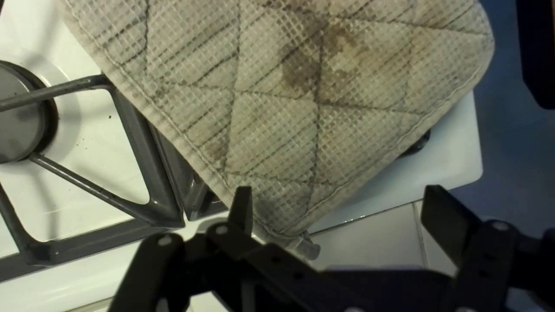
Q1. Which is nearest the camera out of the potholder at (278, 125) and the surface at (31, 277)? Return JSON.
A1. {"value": "potholder at (278, 125)"}

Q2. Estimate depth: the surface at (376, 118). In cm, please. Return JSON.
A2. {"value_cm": 18.6}

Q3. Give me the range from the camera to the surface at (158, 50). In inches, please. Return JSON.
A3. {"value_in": 6.5}

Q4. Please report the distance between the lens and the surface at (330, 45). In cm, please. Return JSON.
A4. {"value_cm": 18.2}

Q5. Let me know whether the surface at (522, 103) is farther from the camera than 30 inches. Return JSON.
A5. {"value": true}

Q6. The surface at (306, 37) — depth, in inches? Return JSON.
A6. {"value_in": 7.0}

